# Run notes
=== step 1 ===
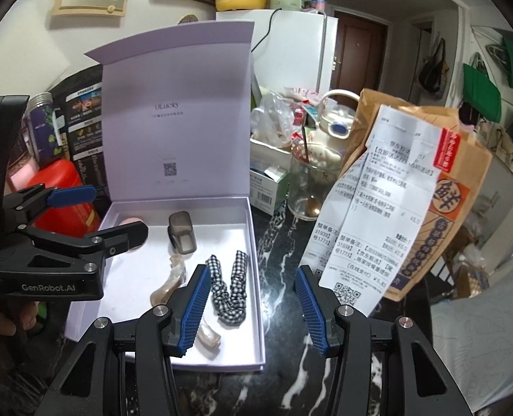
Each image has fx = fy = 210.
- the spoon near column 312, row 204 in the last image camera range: 351 mm.
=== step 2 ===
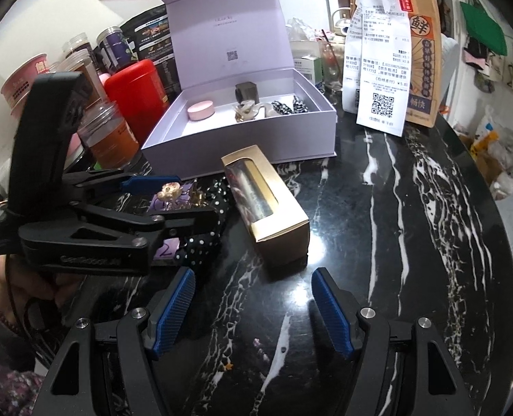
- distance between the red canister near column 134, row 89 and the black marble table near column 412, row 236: 415 mm.
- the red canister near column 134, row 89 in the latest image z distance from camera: 262 mm.
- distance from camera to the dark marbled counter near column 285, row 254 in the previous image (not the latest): 300 mm.
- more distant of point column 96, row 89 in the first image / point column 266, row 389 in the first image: Point column 96, row 89 in the first image.
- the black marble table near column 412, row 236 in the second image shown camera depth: 148 mm.
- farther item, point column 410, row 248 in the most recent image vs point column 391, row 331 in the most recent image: Point column 410, row 248 in the most recent image.
